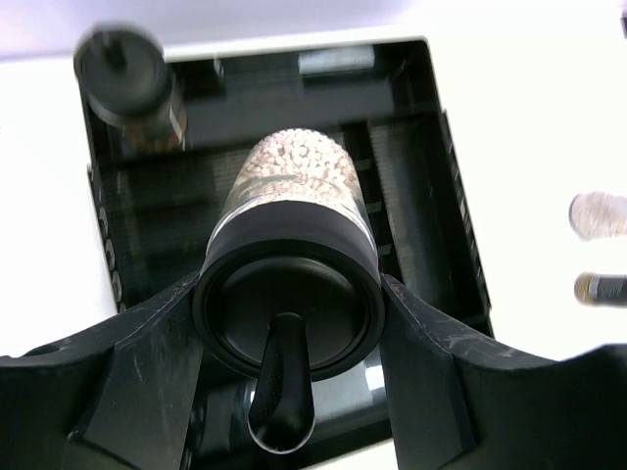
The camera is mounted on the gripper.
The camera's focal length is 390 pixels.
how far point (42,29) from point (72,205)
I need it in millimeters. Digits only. 151
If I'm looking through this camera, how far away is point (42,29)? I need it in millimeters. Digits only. 326
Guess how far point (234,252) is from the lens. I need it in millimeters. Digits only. 110
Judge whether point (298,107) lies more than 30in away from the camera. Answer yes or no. No.
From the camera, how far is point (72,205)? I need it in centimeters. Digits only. 35.8
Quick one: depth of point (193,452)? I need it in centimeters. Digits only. 36.0
